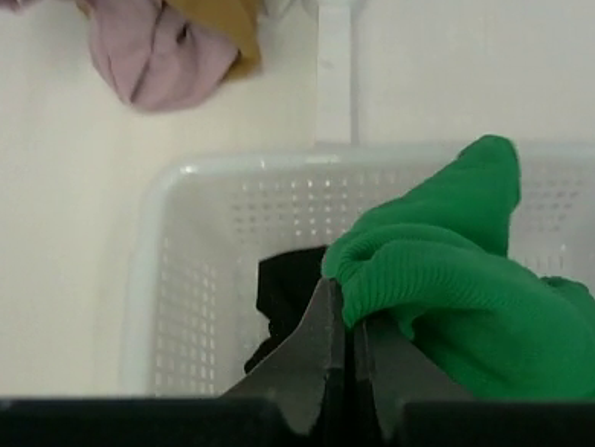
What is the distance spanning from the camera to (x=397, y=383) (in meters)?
0.084

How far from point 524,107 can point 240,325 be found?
0.306 metres

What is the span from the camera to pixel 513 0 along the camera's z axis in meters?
0.553

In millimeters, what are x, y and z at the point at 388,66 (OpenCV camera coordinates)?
(82, -141, 529)

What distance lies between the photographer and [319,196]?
405mm

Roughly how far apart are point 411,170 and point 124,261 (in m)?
0.234

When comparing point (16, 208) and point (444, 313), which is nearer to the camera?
point (444, 313)

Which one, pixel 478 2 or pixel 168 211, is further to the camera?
pixel 478 2

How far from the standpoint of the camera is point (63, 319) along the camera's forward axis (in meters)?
0.460

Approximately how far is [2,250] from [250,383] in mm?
451

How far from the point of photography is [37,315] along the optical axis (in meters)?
0.462

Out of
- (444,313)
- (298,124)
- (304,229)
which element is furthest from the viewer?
(298,124)

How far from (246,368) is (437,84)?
29.1cm

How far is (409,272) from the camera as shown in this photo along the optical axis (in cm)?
11.5

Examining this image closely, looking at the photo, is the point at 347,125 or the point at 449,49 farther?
the point at 449,49

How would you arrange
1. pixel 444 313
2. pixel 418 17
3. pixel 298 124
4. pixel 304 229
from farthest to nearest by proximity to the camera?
pixel 418 17 → pixel 298 124 → pixel 304 229 → pixel 444 313

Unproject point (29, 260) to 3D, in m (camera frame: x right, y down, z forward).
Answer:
(-0.204, 0.028, 0.477)

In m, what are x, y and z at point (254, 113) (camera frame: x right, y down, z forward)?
(-0.036, -0.094, 0.517)

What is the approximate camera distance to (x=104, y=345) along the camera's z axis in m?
0.451

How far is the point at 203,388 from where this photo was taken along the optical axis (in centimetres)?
40.6

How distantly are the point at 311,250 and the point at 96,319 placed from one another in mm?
169

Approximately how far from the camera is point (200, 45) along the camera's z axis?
0.499m
